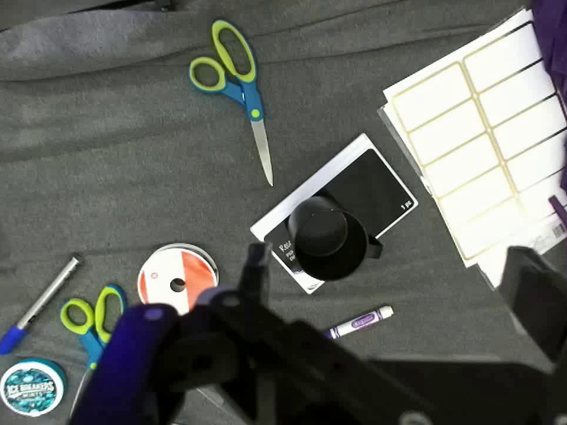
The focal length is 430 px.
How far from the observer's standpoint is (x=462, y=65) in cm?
55.4

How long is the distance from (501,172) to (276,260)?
1.104 feet

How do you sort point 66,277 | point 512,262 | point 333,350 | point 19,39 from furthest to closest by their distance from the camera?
point 66,277 → point 19,39 → point 512,262 → point 333,350

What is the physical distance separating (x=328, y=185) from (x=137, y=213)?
0.251 meters

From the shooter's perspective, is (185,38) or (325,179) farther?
(325,179)

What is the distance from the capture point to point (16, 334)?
584 mm

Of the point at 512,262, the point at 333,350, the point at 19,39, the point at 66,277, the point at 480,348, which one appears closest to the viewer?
the point at 333,350

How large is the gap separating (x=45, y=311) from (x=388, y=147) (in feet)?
1.655

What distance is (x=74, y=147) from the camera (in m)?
0.553

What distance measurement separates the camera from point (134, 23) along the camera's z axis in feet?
1.694

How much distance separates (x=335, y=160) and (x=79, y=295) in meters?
0.383

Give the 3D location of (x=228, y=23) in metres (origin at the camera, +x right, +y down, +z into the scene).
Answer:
(-0.064, -0.225, 0.523)

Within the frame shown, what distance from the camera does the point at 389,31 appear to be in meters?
0.539

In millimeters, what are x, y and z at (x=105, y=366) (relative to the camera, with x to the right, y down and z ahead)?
(-37, 32, 92)

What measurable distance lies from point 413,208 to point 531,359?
0.321 metres

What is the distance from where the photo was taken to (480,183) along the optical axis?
0.590 m

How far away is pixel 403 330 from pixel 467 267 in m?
0.132

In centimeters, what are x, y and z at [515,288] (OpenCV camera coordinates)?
(8.2, 2.7, 14.8)

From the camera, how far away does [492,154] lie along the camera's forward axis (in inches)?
22.93

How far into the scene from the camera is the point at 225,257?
59.2 centimetres

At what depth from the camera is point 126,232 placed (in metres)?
0.577

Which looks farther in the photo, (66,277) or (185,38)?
(66,277)
